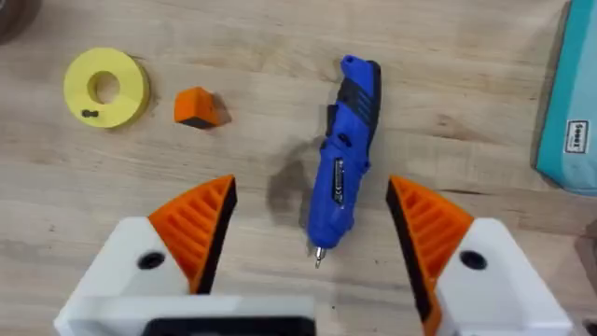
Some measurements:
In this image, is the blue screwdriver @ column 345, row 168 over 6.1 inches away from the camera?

yes

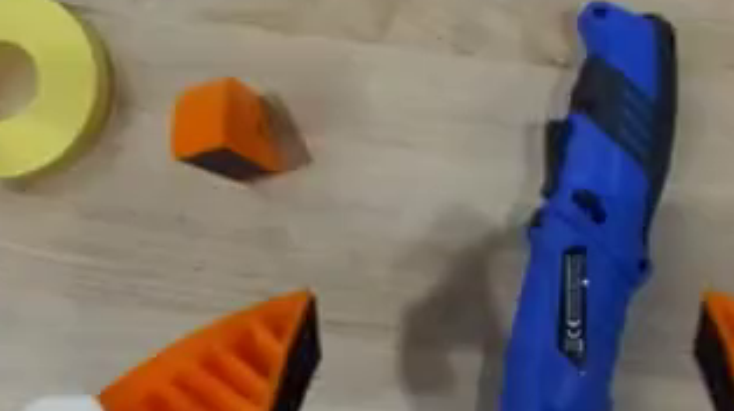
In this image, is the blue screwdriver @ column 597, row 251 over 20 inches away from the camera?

no

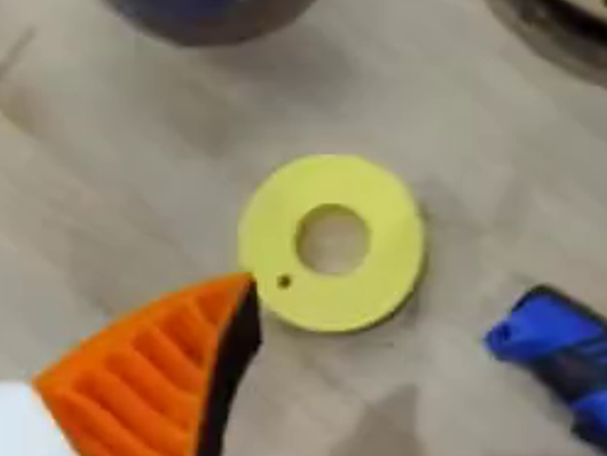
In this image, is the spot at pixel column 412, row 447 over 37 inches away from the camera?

no

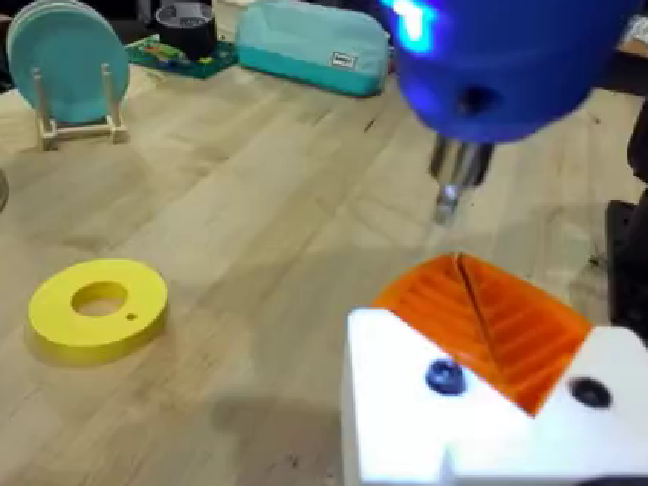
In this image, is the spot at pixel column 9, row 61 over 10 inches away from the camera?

yes

